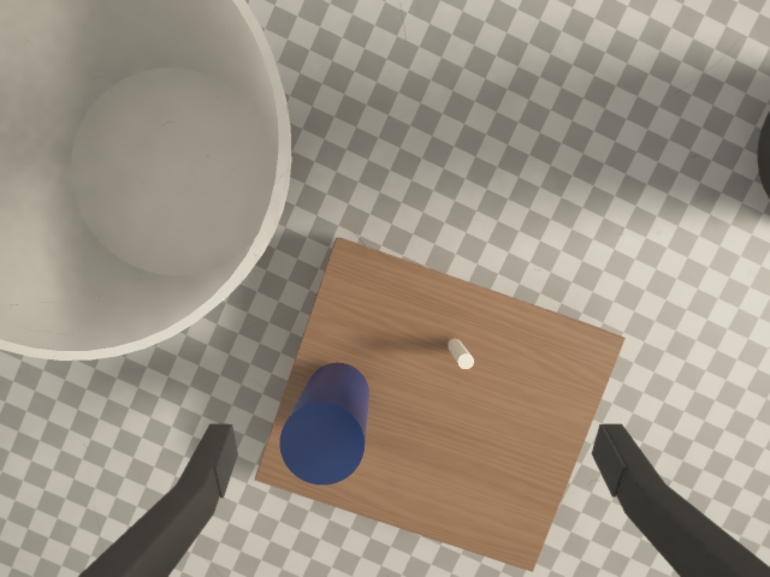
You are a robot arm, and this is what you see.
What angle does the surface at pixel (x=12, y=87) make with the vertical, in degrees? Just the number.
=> 15
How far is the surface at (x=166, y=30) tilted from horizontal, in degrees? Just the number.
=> 75
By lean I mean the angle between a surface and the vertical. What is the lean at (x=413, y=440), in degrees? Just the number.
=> 90
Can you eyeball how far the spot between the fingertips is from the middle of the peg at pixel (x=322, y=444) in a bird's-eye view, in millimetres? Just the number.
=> 36
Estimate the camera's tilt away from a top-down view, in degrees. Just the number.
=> 5
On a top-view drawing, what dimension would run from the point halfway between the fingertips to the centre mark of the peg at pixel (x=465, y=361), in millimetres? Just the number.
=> 25
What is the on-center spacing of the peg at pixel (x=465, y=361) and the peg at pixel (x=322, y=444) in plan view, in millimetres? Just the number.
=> 60
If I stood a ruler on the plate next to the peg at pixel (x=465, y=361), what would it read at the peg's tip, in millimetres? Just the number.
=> 33
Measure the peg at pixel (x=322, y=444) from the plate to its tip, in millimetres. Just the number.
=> 60
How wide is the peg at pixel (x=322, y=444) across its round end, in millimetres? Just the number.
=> 30
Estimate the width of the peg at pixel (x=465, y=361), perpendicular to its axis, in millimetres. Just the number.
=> 7
